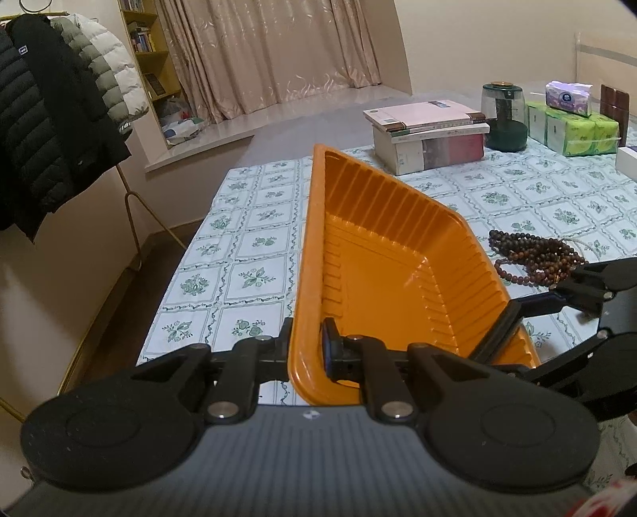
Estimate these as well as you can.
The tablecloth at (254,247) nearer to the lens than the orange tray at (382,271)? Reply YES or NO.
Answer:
NO
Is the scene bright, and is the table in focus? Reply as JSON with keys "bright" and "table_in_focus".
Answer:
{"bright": true, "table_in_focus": true}
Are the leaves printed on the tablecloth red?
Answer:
No, the leaves printed on the tablecloth are green.
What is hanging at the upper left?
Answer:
Jackets are hanging on a rack there, including a black puffer jacket.
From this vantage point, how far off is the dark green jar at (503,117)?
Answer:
527 millimetres
